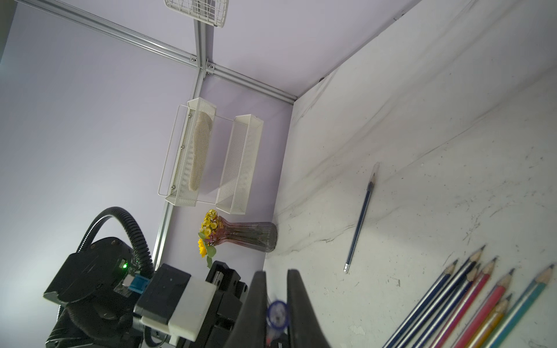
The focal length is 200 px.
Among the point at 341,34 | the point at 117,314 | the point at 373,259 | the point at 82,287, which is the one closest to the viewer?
the point at 82,287

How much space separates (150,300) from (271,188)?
715 mm

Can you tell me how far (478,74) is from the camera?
0.24m

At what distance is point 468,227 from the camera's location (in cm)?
22.1

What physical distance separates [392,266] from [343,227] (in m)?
0.12

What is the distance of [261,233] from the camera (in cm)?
71.9

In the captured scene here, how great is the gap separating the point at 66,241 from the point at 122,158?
0.29 metres

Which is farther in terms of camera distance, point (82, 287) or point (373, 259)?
point (373, 259)

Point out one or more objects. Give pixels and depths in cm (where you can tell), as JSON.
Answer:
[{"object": "dark pencil", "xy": [360, 219], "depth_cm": 36.0}, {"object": "bluish clear protective cover", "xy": [277, 313]}]

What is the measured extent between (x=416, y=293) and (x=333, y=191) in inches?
9.37

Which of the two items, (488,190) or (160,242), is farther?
(160,242)

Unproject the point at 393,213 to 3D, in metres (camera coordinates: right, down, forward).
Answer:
(0.188, 0.065, 0.310)

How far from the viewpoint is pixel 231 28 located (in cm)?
56.2

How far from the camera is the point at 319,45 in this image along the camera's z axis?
21.58 inches

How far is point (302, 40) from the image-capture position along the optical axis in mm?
545

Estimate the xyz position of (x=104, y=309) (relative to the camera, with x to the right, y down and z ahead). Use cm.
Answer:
(-16.2, 12.4, 18.4)

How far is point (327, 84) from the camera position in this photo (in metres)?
0.60

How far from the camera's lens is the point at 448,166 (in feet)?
0.82
